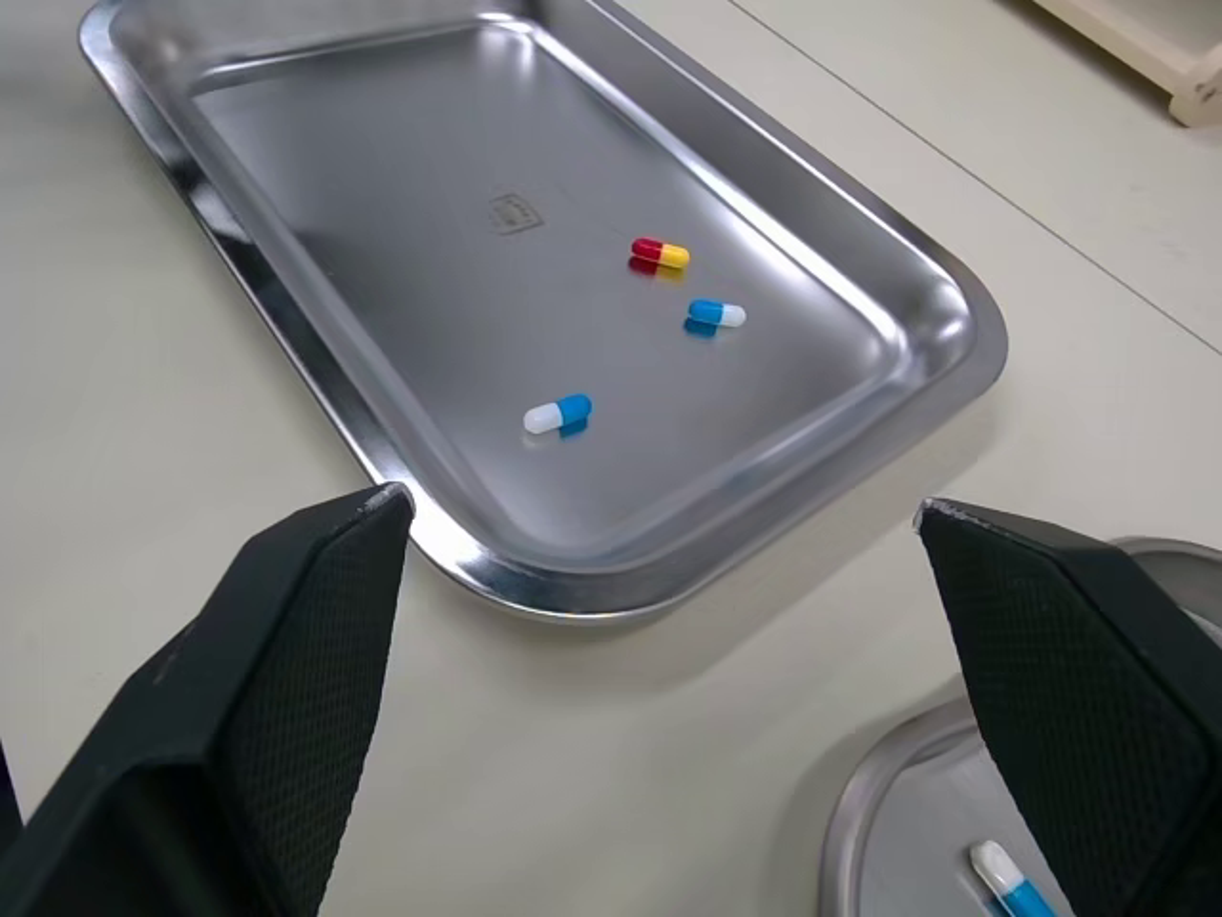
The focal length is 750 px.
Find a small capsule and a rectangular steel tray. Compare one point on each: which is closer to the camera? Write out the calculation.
Small capsule: at (566, 411), depth ≈ 21.3 cm
Rectangular steel tray: at (468, 190), depth ≈ 27.4 cm
Comparison: 21.3 < 27.4
Closer: small capsule
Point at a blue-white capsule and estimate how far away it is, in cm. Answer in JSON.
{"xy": [707, 310], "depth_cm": 24.9}
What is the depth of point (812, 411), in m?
0.237
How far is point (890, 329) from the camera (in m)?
0.263
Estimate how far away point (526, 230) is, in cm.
26.6
